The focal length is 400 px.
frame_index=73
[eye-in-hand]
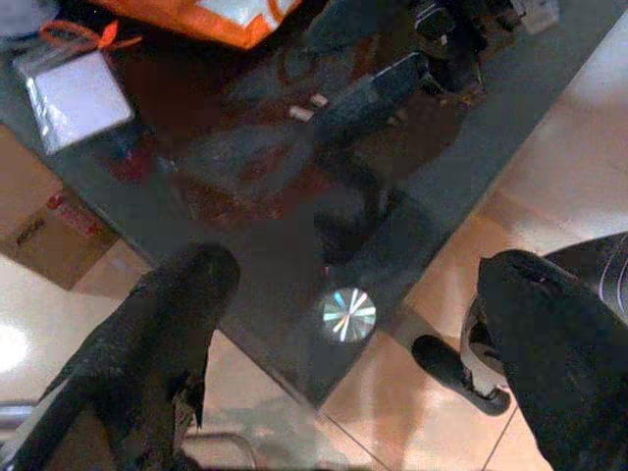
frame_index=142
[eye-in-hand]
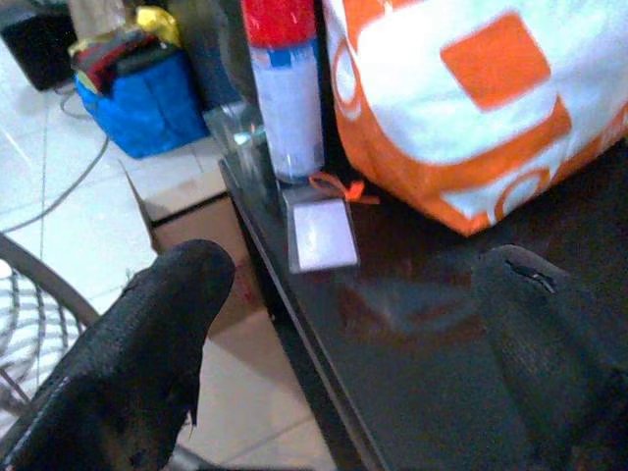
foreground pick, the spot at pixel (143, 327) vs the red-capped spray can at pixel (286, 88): the spot at pixel (143, 327)
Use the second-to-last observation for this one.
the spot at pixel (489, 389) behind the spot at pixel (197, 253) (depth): 56.6cm
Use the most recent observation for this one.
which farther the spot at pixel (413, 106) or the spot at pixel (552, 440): the spot at pixel (413, 106)
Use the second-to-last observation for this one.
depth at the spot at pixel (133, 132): 26.2cm
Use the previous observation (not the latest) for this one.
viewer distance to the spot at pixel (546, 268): 8.3cm
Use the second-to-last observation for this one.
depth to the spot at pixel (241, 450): 66.1cm
